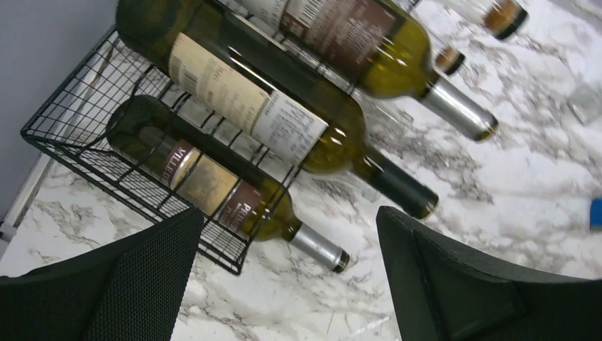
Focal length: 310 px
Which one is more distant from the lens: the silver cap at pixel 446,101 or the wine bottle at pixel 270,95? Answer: the silver cap
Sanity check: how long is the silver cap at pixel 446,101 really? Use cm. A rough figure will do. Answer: about 7 centimeters
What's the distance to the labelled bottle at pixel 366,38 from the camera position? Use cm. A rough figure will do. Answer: about 24 centimeters
